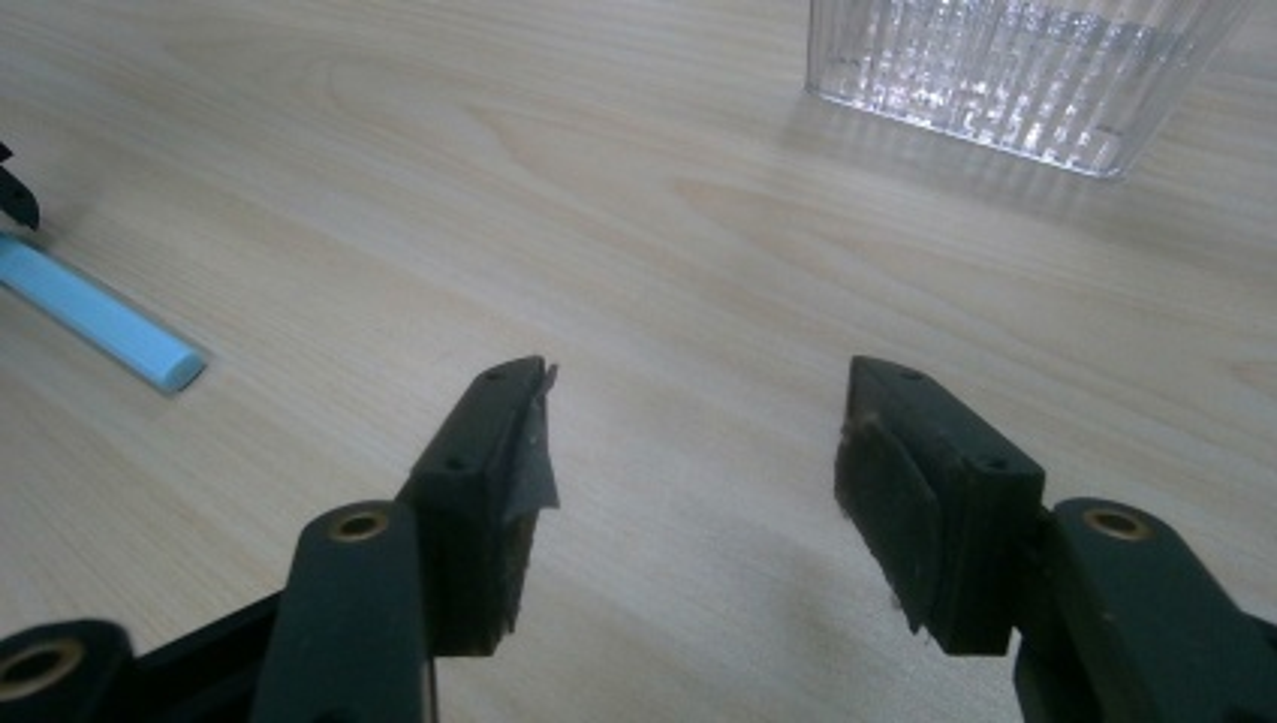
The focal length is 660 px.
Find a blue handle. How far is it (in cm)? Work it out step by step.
Pixel: (97, 320)
Edges: (80, 337), (107, 293)
Apparent span = √((107 - 80)² + (337 - 293)²) = 52 px
Actual span ≈ 1.4 cm
Distance = focal length × actual span / apparent span = 660 × 1.4 / 52 = 17.8 cm
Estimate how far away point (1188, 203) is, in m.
0.177
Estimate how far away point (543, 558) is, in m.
0.143
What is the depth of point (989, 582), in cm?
7.1
